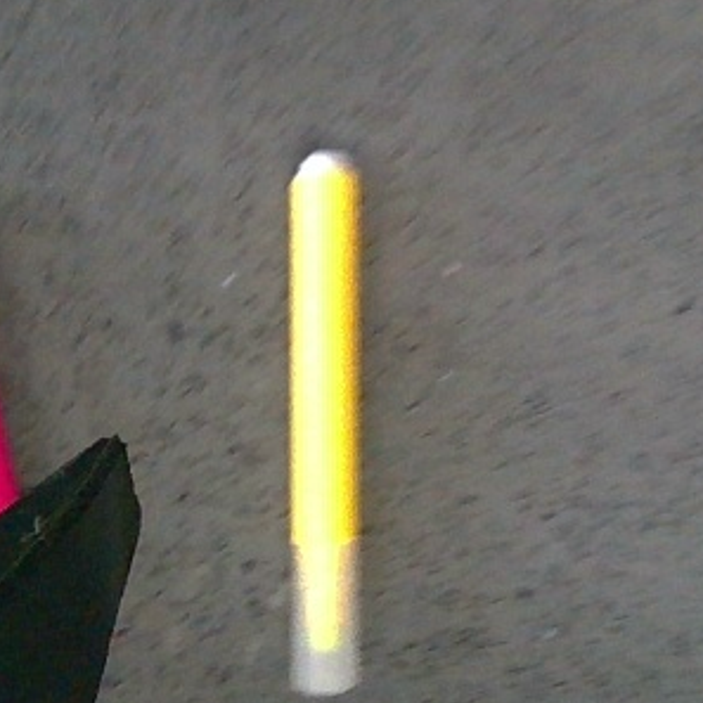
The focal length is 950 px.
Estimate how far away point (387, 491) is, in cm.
24.3
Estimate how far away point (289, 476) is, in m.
0.237
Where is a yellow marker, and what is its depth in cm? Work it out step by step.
Position in the image: (323, 195)
Endpoints: (325, 152), (325, 692)
Apparent span = 692 - 152 = 540 px
Actual span ≈ 13.5 cm
Depth = focal length × actual span / apparent span = 950 × 13.5 / 540 = 23.8 cm
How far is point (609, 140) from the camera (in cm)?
27.0
